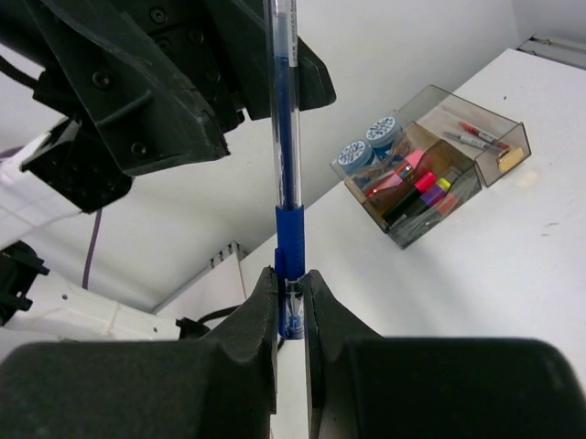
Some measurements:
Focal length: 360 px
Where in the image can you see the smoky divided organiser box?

(499, 151)

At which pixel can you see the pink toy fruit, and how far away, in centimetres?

There isn't a pink toy fruit in this view.

